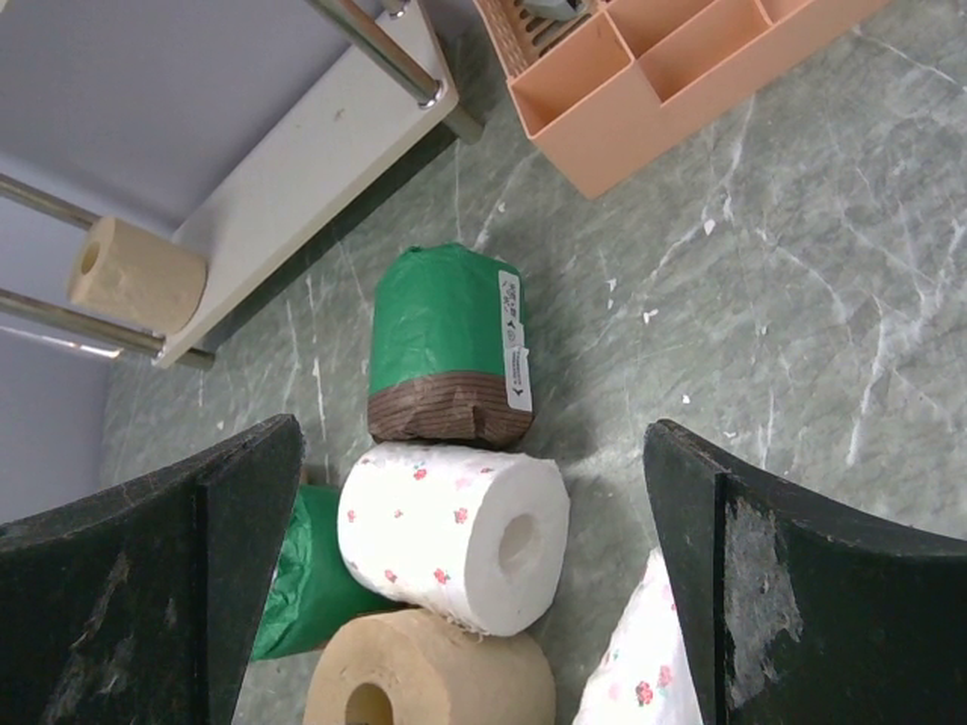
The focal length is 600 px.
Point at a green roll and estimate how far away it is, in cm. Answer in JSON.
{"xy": [313, 595], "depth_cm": 38.1}
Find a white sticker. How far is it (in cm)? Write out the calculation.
Pixel: (515, 355)
Endpoints: (515, 348), (520, 410)
Size in the image = √((520 - 515)² + (410 - 348)²) = 62 px
True size ≈ 4.3 cm
Depth = focal length · true size / size in the image = 600 · 4.3 / 62 = 41.6 cm
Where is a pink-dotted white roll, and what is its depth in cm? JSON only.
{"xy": [451, 529], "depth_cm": 33.3}
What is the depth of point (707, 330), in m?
0.39
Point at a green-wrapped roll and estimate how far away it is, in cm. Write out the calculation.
Pixel: (447, 363)
Endpoints: (449, 440), (457, 245)
Size in the image = √((457 - 449)² + (440 - 245)²) = 195 px
True size ≈ 13.6 cm
Depth = focal length · true size / size in the image = 600 · 13.6 / 195 = 41.8 cm
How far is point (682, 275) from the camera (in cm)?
41.0
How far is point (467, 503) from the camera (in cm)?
33.5
